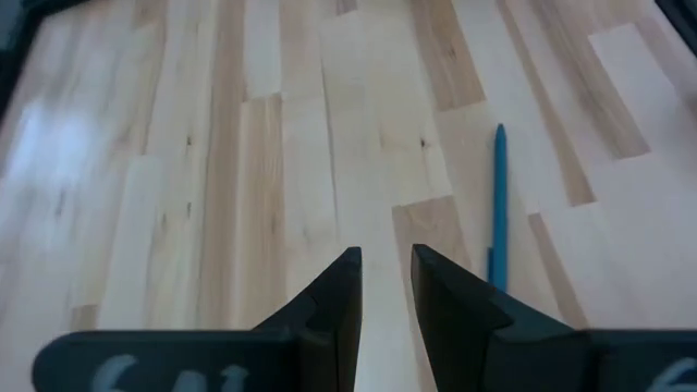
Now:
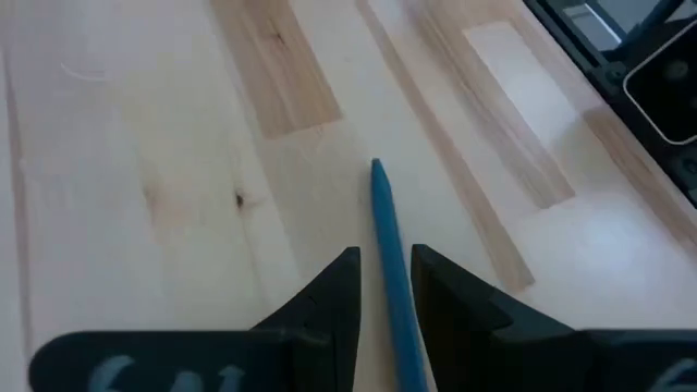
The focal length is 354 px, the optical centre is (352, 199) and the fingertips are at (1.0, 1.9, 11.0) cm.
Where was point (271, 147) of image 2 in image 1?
[442, 116]
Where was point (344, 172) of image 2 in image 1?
[481, 132]
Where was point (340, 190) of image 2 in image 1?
[478, 142]
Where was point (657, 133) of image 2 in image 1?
out of view
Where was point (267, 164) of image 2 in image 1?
[438, 125]
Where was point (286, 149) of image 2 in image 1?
[450, 118]
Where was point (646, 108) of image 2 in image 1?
out of view
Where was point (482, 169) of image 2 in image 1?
[577, 132]
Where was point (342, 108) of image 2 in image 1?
[485, 94]
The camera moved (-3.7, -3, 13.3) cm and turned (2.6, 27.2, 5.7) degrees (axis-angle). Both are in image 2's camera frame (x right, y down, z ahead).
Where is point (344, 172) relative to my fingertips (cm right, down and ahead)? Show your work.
In image 1: (481, 132)
Lens distortion: small
Without the rotation = (481, 132) rotated by (-2.6, -27.2, -5.7) degrees = (301, 148)
Parallax in x = 301 - 344 = -43 px
Pixels from centre = 301 - 352 = -51 px
Depth = (focal length · move right - pixels from centre · move ahead) / parallax = (354 · (-3.7) - (-51) · 13.3) / (-43) = (-1309.8 - (-678.3)) / (-43) = -631.5 / (-43) = 14.7 cm
Right of the camera = (x - centre x) · depth / focal length = (344 - 352) · 14.7 / 354 = -0.3 cm
Down from the camera = (y - centre y) · depth / focal length = (172 - 199) · 14.7 / 354 = -1.1 cm
From the fingertips = (right, down, depth) - fingertips = (-0.3, -1.1, 14.7) - (1.0, 1.9, 11.0) = (-1.3, -3.0, 3.7) cm
Is that point where the fingertips would close? no
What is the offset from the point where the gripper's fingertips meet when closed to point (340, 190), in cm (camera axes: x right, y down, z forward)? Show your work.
In image 1: (478, 142)
Lens distortion: small
Without the rotation = (478, 142) rotated by (-2.6, -27.2, -5.7) degrees = (300, 158)
Parallax in x = 300 - 340 = -40 px
Pixels from centre = 300 - 352 = -52 px
Depth = (focal length · move right - pixels from centre · move ahead) / parallax = (354 · (-3.7) - (-52) · 13.3) / (-40) = (-1309.8 - (-691.6)) / (-40) = -618.2 / (-40) = 15.5 cm
Right of the camera = (x - centre x) · depth / focal length = (340 - 352) · 15.5 / 354 = -0.5 cm
Down from the camera = (y - centre y) · depth / focal length = (190 - 199) · 15.5 / 354 = -0.4 cm
From the fingertips = (right, down, depth) - fingertips = (-0.5, -0.4, 15.5) - (1.0, 1.9, 11.0) = (-1.5, -2.3, 4.5) cm
Is that point where the fingertips would close? no
